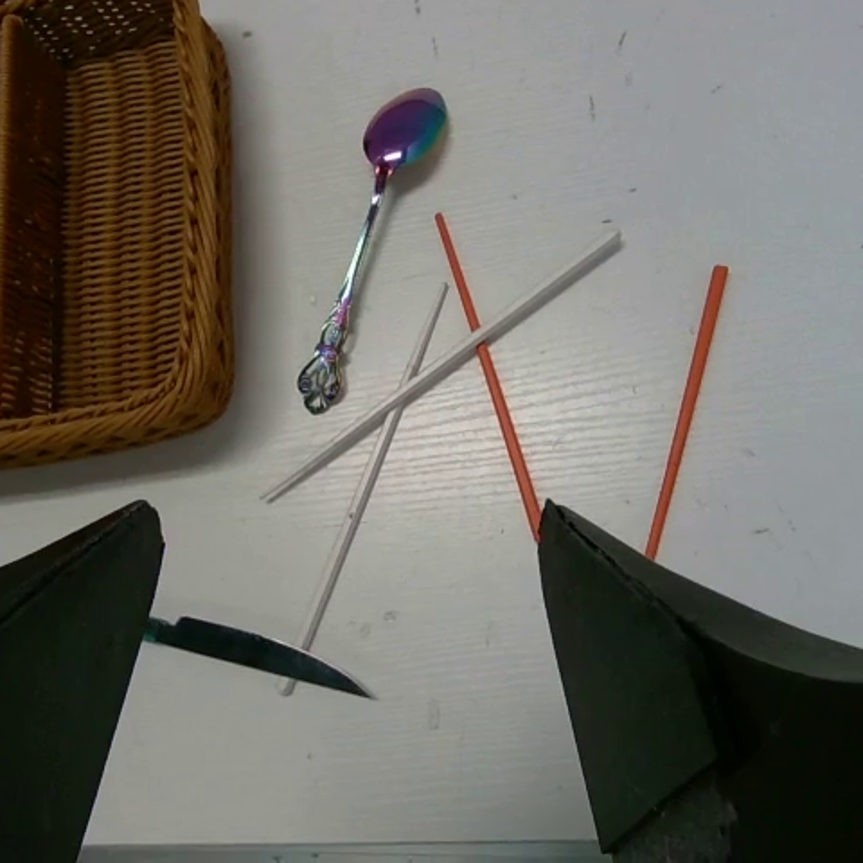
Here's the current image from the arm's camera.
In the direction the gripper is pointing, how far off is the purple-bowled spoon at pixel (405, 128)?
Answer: approx. 11.9 in
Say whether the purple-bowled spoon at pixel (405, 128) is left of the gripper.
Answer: nope
